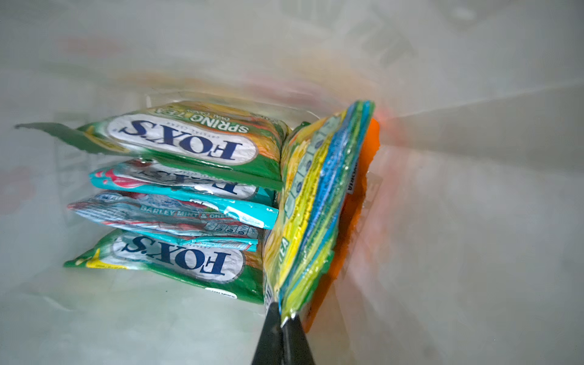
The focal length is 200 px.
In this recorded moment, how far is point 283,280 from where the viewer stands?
0.086m

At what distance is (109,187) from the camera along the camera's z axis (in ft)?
0.459

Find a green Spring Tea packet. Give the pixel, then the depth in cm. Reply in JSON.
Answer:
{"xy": [189, 139], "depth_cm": 12.8}

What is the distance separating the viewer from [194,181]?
0.139 meters

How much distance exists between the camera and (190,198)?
142 mm

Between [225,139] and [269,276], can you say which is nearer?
[269,276]

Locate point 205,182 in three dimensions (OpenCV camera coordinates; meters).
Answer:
(-0.051, -0.009, 0.139)

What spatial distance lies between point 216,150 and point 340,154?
0.280 feet

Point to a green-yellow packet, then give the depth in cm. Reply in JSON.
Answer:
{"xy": [310, 205], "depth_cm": 7.7}

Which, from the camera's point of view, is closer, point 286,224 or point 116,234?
point 286,224

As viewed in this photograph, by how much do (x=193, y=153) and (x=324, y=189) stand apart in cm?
8.8

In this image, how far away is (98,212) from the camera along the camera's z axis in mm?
140

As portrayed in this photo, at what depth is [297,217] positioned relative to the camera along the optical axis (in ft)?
0.273

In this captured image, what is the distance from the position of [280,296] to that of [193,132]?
0.105 m

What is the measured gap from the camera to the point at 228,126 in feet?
0.453

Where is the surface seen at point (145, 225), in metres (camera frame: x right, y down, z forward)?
(-0.098, 0.019, 0.148)

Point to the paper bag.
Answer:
(474, 221)

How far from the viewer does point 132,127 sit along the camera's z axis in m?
0.123

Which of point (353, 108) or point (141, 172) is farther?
point (141, 172)

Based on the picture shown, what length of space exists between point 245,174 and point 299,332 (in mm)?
83

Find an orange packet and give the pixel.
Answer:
(357, 202)

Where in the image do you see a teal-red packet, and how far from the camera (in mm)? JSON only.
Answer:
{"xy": [176, 187], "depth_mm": 139}
